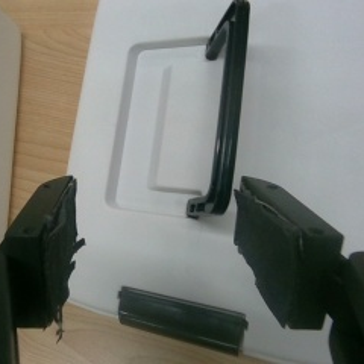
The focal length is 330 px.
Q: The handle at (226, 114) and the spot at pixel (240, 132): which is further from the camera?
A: the spot at pixel (240, 132)
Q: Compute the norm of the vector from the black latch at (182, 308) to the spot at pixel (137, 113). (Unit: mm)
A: approximately 122 millimeters
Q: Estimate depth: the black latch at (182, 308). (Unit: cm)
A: approximately 17.9 centimeters
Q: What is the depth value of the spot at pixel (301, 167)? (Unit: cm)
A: approximately 18.1 centimeters
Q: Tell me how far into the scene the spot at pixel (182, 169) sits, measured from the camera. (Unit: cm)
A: approximately 19.6 centimeters
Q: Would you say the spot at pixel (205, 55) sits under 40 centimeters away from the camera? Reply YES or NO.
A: YES
